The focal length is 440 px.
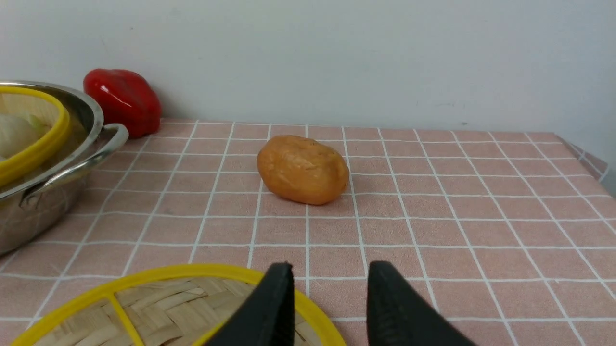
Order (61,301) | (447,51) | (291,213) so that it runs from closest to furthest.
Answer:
(61,301) < (291,213) < (447,51)

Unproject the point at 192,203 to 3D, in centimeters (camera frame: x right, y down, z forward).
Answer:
(-11.5, 2.1, 40.4)

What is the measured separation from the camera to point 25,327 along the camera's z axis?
0.284 meters

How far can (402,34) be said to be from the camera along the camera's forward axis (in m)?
0.482

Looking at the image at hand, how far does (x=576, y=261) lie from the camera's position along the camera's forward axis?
0.344m

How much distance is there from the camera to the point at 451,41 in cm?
48.5

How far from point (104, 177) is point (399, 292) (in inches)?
16.27

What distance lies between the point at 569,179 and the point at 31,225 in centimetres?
48.4

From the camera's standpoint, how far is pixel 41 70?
52.8 cm

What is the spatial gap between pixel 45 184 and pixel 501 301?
333 mm

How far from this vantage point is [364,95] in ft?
1.731

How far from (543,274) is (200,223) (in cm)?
27.9

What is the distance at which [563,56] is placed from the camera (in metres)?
0.492

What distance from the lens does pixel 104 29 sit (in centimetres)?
49.3

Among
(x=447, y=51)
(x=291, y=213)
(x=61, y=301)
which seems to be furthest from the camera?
(x=447, y=51)

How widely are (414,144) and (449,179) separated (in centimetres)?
7.6

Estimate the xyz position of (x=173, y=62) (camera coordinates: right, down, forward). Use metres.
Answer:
(-0.168, -0.139, 0.513)

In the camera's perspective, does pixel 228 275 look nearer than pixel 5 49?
Yes

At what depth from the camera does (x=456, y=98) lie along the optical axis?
1.723 ft

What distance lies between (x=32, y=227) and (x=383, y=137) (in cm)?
35.6

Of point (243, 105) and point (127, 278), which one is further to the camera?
point (243, 105)

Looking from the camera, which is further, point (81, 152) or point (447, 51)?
point (447, 51)

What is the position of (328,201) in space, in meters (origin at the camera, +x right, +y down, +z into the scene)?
(0.010, 0.018, 0.393)
